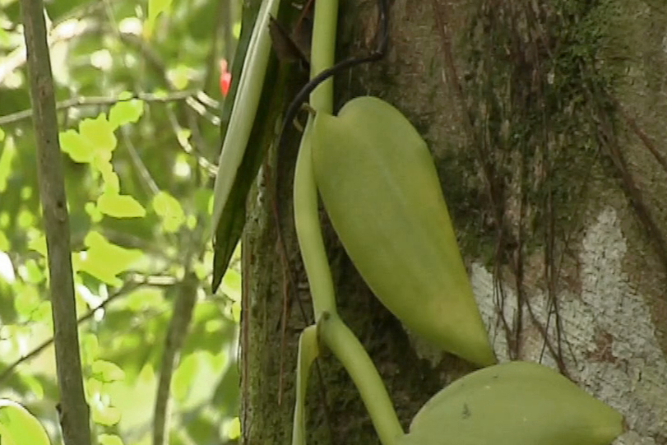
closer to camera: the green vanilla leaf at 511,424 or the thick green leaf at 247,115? the green vanilla leaf
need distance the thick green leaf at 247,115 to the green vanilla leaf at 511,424 27.6 cm
